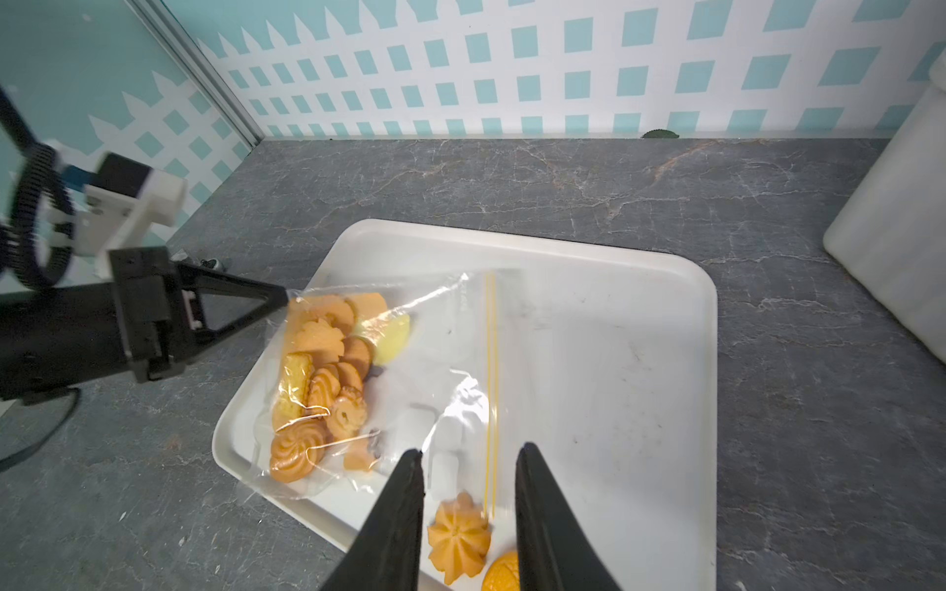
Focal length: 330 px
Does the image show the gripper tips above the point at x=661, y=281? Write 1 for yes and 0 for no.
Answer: 0.
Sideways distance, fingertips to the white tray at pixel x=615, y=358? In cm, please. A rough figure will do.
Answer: My estimate is 12 centimetres right.
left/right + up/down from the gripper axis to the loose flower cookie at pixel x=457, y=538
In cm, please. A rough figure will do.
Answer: It's 1 centimetre left and 14 centimetres down.
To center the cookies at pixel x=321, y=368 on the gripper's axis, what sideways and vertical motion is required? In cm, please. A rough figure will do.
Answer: Move 12 centimetres left and 9 centimetres down.
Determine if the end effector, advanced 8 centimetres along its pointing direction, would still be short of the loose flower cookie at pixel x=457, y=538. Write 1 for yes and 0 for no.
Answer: 0
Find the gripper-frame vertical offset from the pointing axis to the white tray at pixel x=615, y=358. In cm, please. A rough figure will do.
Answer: Shift 7 centimetres down.
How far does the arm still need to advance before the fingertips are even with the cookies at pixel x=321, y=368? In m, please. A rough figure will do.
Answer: 0.16 metres ahead.
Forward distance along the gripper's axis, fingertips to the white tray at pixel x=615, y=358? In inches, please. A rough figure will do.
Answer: That'd be 6 inches.
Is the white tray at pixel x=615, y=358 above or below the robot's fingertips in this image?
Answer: The white tray at pixel x=615, y=358 appears above the robot's fingertips in the image.
